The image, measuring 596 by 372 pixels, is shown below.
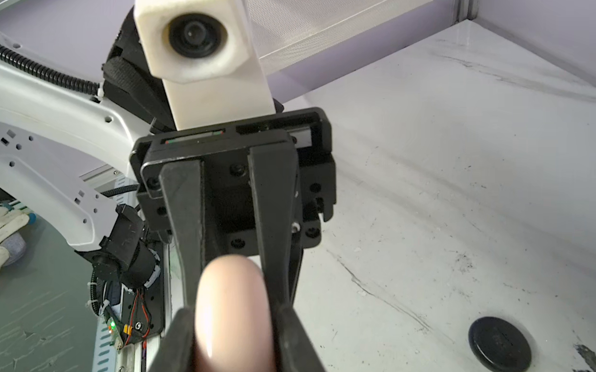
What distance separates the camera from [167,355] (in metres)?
0.074

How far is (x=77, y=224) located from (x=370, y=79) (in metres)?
0.585

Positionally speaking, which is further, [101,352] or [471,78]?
[471,78]

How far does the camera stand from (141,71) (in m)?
0.189

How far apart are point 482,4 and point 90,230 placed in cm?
83.1

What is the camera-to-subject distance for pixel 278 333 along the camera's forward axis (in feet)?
0.295

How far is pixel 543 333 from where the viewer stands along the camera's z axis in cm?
40.8

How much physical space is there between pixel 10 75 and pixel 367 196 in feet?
1.549

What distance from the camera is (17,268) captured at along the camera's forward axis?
0.590m

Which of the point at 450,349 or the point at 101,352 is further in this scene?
the point at 101,352

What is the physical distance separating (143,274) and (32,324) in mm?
239

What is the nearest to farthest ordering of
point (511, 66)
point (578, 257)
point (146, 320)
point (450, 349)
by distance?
1. point (450, 349)
2. point (578, 257)
3. point (146, 320)
4. point (511, 66)

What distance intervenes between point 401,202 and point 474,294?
0.135m

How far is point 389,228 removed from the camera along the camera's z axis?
49.9 cm

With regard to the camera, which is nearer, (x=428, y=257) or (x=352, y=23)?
(x=428, y=257)

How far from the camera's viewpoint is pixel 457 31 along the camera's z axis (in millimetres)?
713

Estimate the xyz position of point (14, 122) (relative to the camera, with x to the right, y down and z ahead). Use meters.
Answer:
(-0.238, -0.048, 0.225)

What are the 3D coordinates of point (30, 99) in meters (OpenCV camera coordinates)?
(-0.209, -0.062, 0.210)

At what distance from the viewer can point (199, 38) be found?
97mm

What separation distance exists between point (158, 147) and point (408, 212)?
0.428 metres

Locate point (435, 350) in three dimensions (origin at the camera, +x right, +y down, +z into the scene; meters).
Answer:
(0.142, 0.163, 0.413)

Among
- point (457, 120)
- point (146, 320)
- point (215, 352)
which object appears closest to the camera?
point (215, 352)

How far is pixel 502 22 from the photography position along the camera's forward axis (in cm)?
69.4
